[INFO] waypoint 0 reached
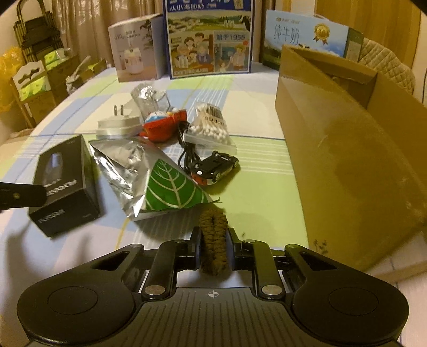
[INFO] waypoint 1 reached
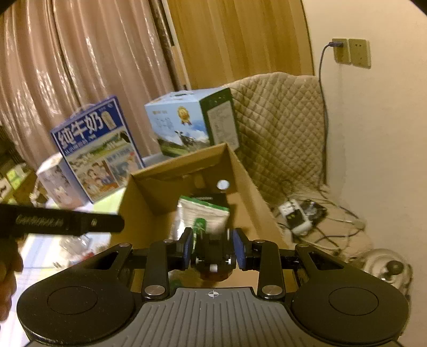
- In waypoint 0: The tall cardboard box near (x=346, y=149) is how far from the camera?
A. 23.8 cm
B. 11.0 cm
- B
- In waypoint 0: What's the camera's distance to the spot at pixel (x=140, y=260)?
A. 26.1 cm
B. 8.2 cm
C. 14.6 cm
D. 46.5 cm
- B
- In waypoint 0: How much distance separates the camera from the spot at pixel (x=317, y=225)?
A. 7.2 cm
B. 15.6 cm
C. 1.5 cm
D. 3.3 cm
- B
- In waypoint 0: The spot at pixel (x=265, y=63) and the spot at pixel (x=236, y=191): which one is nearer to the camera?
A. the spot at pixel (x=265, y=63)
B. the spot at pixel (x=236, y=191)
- B
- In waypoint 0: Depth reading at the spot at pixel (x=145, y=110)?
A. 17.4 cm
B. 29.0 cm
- B
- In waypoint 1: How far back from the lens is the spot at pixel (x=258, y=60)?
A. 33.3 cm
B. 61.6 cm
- B
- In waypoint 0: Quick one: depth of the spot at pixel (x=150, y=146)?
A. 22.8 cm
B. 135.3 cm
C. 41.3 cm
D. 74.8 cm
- A
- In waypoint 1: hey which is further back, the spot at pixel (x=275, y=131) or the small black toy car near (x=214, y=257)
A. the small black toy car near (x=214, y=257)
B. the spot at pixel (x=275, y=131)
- B
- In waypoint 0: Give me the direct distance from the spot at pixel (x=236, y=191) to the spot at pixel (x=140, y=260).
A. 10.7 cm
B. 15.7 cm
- B
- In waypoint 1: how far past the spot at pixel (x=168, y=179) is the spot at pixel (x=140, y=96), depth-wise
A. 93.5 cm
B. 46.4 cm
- A
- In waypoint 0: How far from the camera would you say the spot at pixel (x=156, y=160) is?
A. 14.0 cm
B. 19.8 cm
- B
